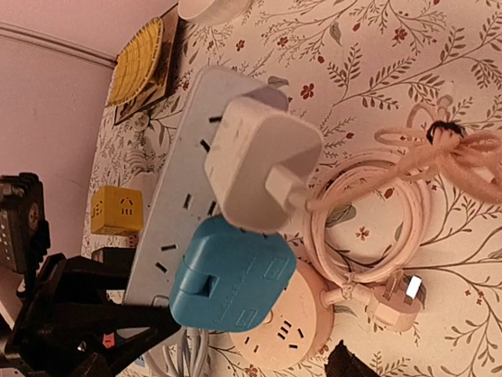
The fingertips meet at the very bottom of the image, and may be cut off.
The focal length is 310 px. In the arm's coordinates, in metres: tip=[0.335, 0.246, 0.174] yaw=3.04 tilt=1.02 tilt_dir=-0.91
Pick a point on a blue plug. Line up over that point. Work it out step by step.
Blue plug: at (234, 272)
Where the gripper would land: (368, 320)
Offset right in the picture ≈ -0.033 m
Offset up in the picture ≈ 0.036 m
Picture right, in the arm's axes = (cos(yaw), sin(yaw)) = (cos(3.04), sin(3.04)) = (-0.995, 0.101)
Picture up, in the arm's axes = (-sin(yaw), cos(yaw)) = (-0.101, -0.995)
Move = offset right · picture right + offset up · picture up = -0.033 · (-0.995, 0.101) + 0.036 · (-0.101, -0.995) = (0.029, -0.039) m
Target = tip + move = (0.335, 0.246) + (0.029, -0.039) = (0.364, 0.207) m
Length of the move = √(0.029² + (-0.039)²) = 0.049 m
Lined up before the move (within 0.02 m)? 0.049 ≥ 0.02, so no
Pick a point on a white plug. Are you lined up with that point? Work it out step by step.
White plug: at (260, 139)
Where the gripper would land: (368, 320)
Offset right in the picture ≈ 0.020 m (measured parallel to the ground, though from here the point appears left of the landing spot)
Offset up in the picture ≈ 0.075 m
Picture right, in the arm's axes = (cos(yaw), sin(yaw)) = (cos(3.04), sin(3.04)) = (-0.995, 0.101)
Picture up, in the arm's axes = (-sin(yaw), cos(yaw)) = (-0.101, -0.995)
Move = offset right · picture right + offset up · picture up = 0.020 · (-0.995, 0.101) + 0.075 · (-0.101, -0.995) = (-0.027, -0.073) m
Target = tip + move = (0.335, 0.246) + (-0.027, -0.073) = (0.308, 0.173) m
Length of the move = √((-0.027)² + (-0.073)²) = 0.078 m
Lined up (within 0.02 m)? 0.078 ≥ 0.02, so no
